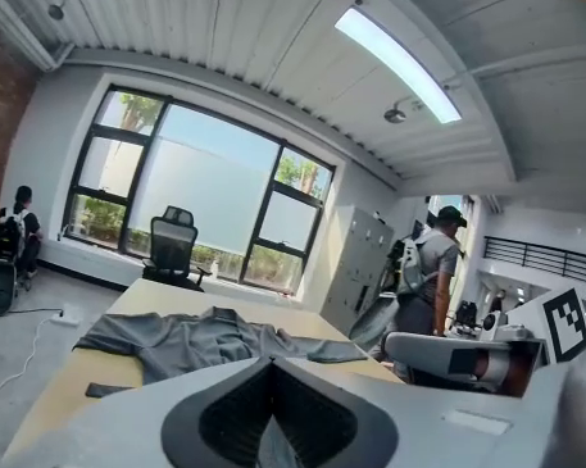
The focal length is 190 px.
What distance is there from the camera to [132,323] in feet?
1.252

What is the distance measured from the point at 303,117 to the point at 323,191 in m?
1.137

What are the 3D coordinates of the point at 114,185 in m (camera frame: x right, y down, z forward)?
(-2.208, -0.711, 1.861)

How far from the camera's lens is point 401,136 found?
7.483ft

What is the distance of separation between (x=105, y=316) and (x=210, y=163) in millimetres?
2413

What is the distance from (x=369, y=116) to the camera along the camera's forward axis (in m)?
2.156

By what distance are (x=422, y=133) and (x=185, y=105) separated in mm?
2956

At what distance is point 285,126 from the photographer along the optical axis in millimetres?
2452

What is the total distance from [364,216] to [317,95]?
1.561 m

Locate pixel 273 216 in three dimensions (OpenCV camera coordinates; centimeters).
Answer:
(-27.1, -26.1, 277.2)

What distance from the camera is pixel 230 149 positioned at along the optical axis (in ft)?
8.151

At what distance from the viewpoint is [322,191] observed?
3.089m

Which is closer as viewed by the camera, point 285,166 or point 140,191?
point 140,191

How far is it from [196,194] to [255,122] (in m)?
1.240

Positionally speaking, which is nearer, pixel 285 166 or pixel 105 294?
pixel 105 294

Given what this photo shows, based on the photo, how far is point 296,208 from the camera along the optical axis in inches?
114.58

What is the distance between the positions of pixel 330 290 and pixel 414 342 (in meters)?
2.292

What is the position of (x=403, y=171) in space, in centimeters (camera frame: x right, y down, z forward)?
(182.3, -106.8, 304.0)

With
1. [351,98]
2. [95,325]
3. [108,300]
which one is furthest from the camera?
[351,98]

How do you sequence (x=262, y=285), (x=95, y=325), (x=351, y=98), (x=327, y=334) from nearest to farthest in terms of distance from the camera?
(x=95, y=325)
(x=327, y=334)
(x=351, y=98)
(x=262, y=285)

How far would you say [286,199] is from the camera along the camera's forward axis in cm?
283.3

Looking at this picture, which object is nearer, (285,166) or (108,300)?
(108,300)

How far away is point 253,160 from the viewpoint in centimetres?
262.3
